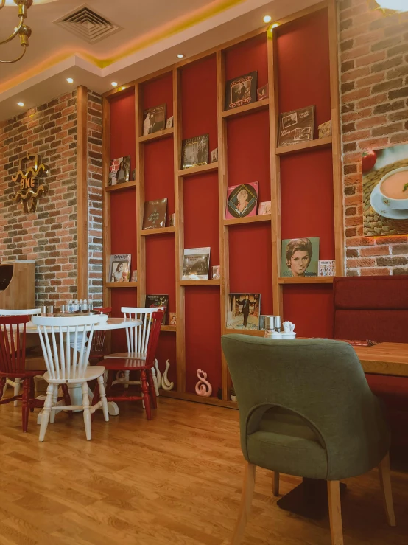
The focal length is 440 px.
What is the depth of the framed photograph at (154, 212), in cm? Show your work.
Opposite edges: (155, 199), (155, 228)
Actual span ~ 31.2 cm
Apparent span = 228 - 199 = 29 px
Depth = focal length * actual span / apparent span = 440 * 31.2 / 29 = 473.4 cm
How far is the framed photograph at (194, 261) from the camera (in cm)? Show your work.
Opposite edges: (196, 248), (196, 280)
Actual span ~ 31.9 cm
Apparent span = 280 - 248 = 32 px
Depth = focal length * actual span / apparent span = 440 * 31.9 / 32 = 438.6 cm
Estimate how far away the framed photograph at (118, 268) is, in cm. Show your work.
Opposite edges: (119, 254), (119, 282)
Actual span ~ 32.5 cm
Apparent span = 282 - 254 = 28 px
Depth = focal length * actual span / apparent span = 440 * 32.5 / 28 = 510.7 cm
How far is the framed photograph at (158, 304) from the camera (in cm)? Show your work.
Opposite edges: (162, 294), (162, 324)
Actual span ~ 32.6 cm
Apparent span = 324 - 294 = 30 px
Depth = focal length * actual span / apparent span = 440 * 32.6 / 30 = 478.1 cm
